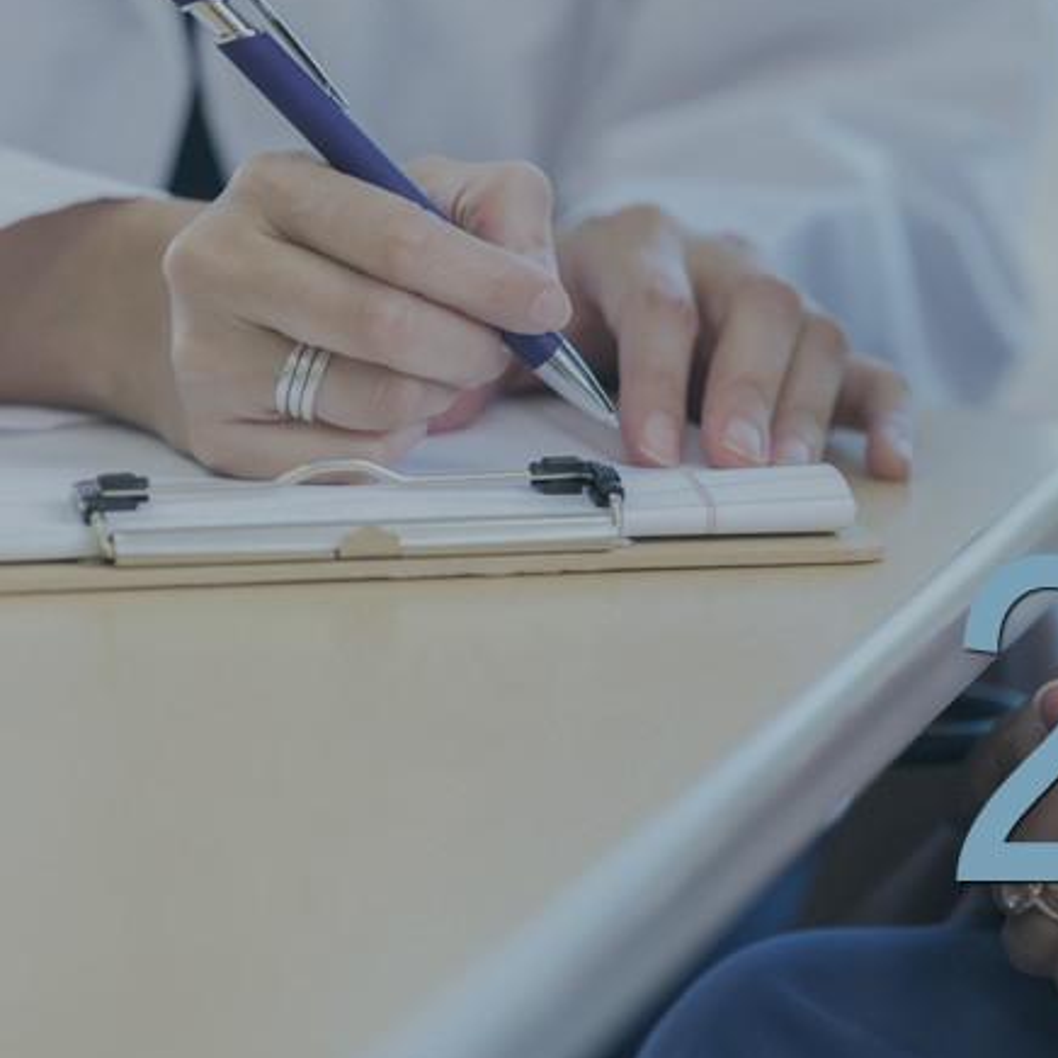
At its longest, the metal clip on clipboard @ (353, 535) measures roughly 105 millimeters.
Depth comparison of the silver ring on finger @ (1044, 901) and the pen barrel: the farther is the pen barrel.
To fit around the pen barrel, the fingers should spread 10 millimeters.
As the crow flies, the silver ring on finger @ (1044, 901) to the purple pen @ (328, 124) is 218 millimeters.
